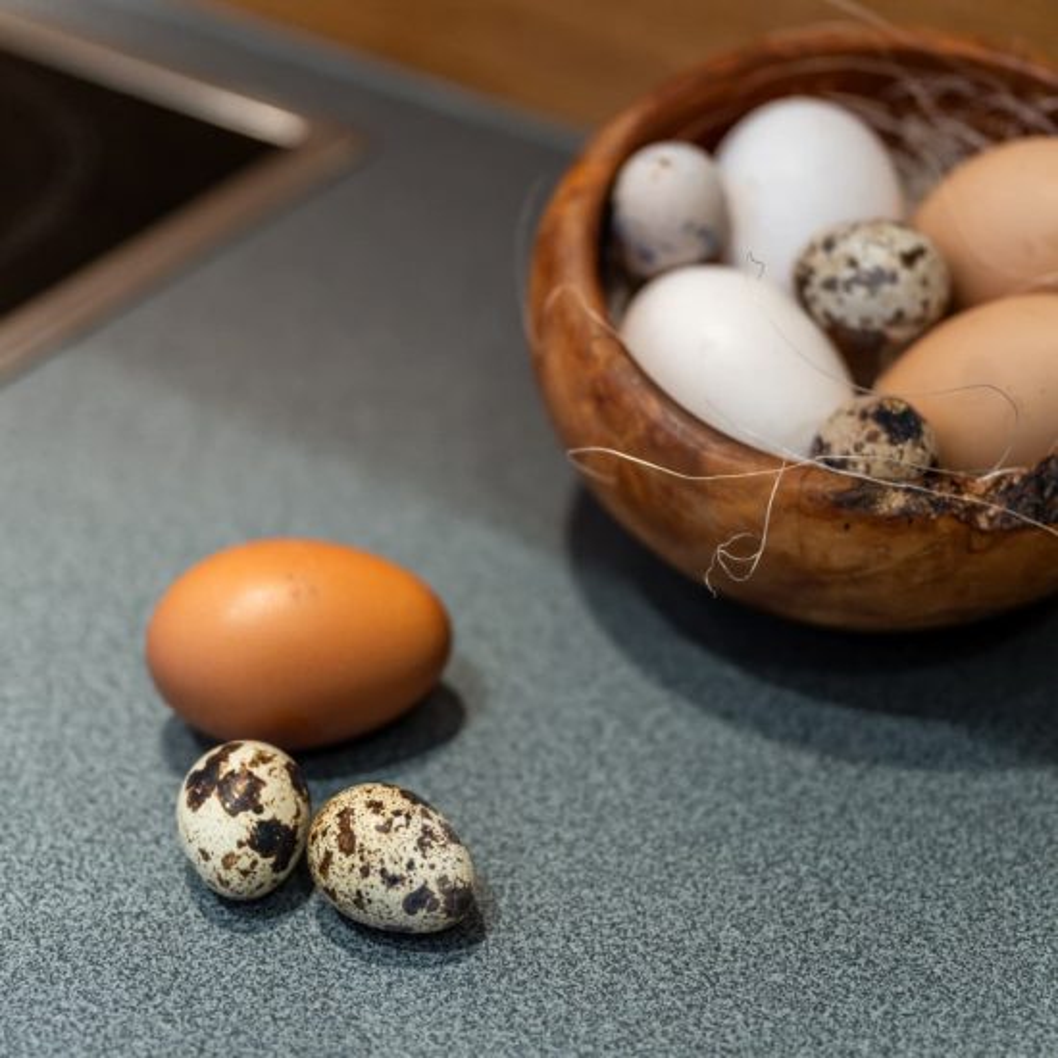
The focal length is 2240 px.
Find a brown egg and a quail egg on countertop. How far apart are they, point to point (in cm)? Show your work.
Brown egg: at (297, 641), depth ≈ 45.4 cm
Quail egg on countertop: at (389, 860), depth ≈ 42.4 cm
Gap across the image ≈ 4.5 cm
Depth gap = 45.4 - 42.4 = 3.0 cm
Straight-line distance = √(gap across the image² + depth gap²) = √(4.5² + 3.0²) = 5.4 cm
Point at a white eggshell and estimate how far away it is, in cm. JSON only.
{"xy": [737, 356], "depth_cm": 47.3}
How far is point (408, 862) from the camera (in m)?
0.42
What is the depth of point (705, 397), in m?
0.47
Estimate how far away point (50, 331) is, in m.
0.59
